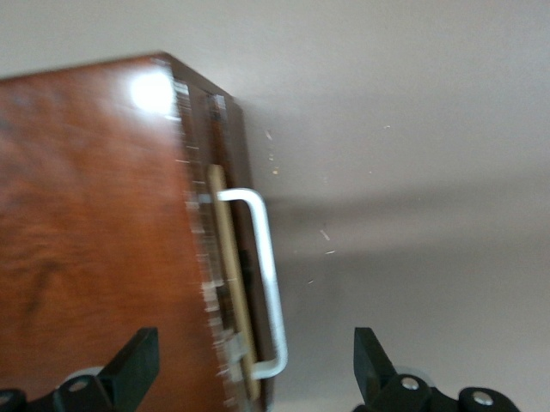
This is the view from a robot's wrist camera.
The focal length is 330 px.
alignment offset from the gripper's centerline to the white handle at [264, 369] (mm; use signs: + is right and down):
(-1, 80)
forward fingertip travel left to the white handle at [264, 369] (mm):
104
